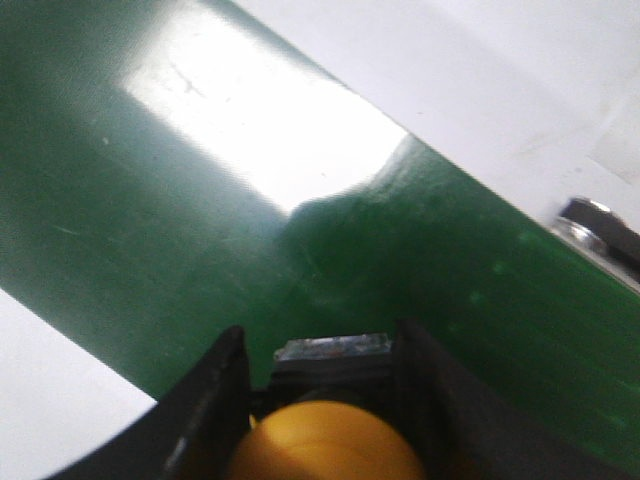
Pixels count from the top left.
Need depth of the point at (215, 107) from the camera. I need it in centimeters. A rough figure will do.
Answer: 20cm.
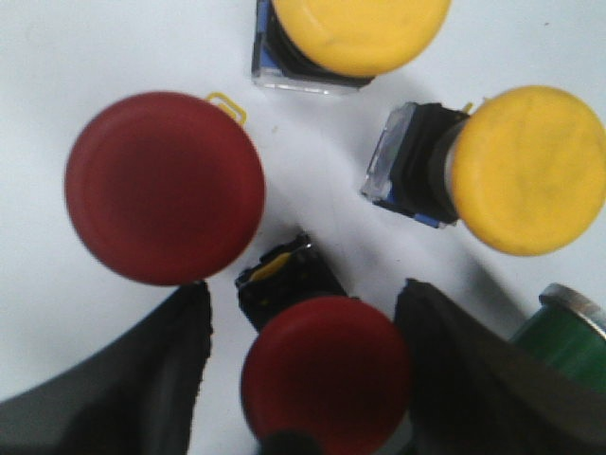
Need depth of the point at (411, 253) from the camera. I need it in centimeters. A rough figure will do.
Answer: 18cm.
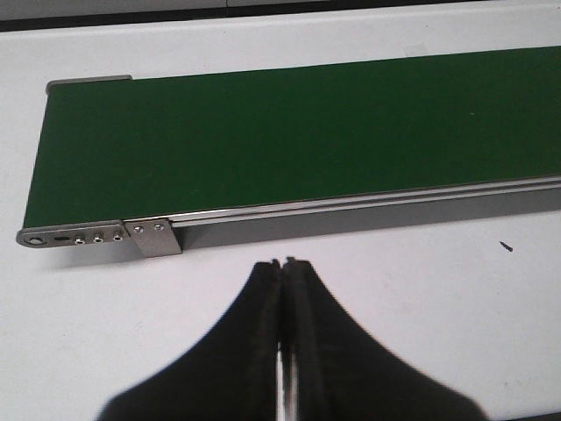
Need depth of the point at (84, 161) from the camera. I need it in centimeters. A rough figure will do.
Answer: 36cm.
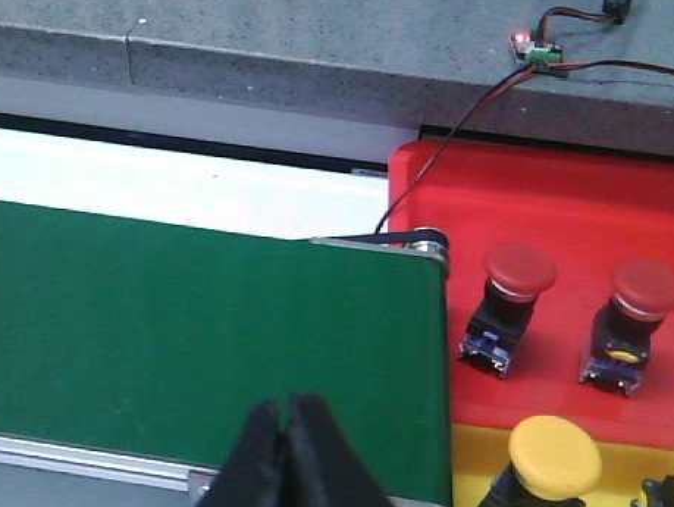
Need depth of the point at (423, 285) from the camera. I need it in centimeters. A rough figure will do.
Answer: 39cm.
